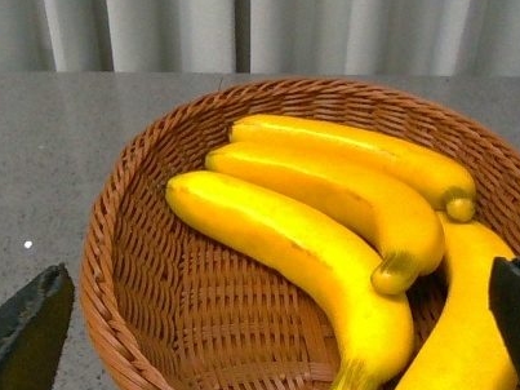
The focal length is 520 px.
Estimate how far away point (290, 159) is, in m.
0.353
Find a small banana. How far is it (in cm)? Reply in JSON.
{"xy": [427, 171], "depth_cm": 33.3}
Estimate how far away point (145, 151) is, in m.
0.343
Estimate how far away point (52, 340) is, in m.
0.084
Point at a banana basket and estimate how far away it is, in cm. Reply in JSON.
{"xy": [221, 353], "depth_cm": 26.5}
